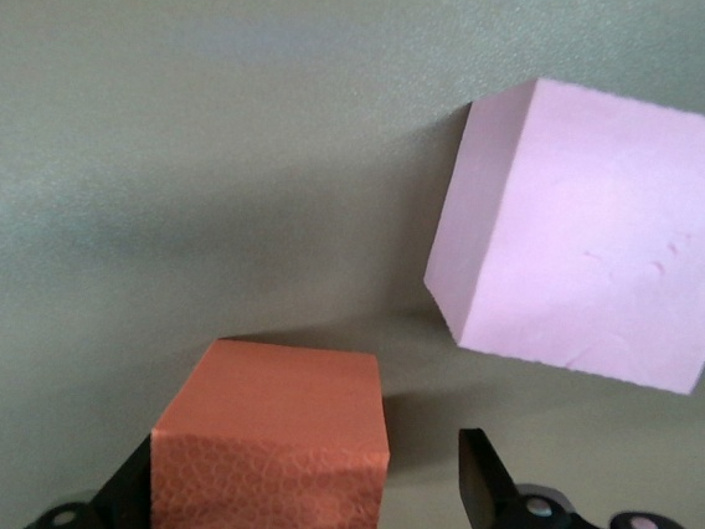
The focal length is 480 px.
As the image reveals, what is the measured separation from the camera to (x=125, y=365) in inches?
7.01

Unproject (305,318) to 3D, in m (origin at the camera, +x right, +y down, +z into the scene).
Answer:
(-0.017, 0.020, 0.174)

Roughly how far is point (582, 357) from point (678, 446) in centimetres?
11.8

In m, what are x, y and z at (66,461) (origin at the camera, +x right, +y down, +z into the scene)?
(-0.113, 0.077, 0.187)

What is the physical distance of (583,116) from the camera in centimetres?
10.0

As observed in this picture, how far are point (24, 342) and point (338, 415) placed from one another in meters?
0.126

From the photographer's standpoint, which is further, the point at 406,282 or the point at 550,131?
the point at 406,282

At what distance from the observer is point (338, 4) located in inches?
5.90

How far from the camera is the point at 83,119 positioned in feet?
0.516

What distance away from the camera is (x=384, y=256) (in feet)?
0.554

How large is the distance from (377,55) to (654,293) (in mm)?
106

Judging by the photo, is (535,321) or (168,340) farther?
(168,340)

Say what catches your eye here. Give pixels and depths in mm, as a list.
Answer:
- orange block [274,446]: 116 mm

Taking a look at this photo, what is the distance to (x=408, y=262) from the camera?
0.170 metres

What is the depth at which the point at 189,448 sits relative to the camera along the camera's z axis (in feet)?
0.378

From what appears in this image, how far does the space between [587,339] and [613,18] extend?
108 millimetres

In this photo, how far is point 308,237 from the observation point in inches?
6.58
